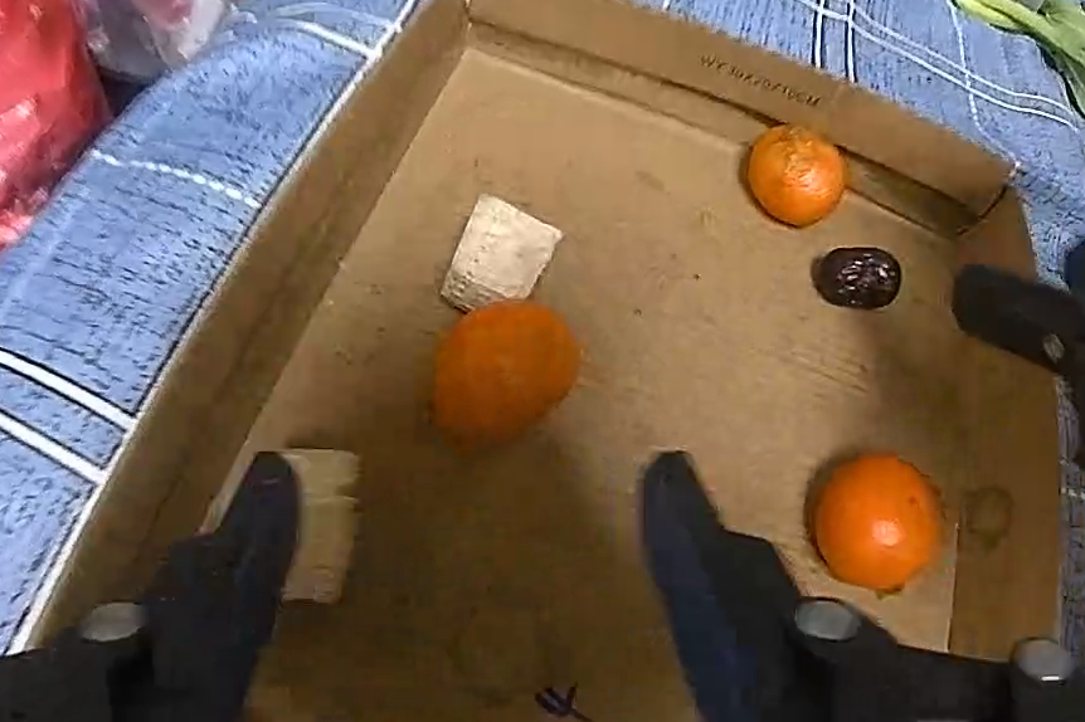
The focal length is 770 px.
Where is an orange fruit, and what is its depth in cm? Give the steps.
Location: (506, 364)
Endpoints: (435, 421), (560, 318)
Size in pixels = √((560 - 435)² + (421 - 318)²) = 162 px
Real size ≈ 3.5 cm
Depth = focal length × real size / size in pixels = 770 × 3.5 / 162 = 16.6 cm
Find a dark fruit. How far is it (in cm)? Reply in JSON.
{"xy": [862, 278], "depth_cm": 21.1}
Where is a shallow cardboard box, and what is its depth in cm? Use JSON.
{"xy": [499, 585], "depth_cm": 16.0}
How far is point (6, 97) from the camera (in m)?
0.47
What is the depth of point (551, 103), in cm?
25.3
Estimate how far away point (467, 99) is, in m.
0.25
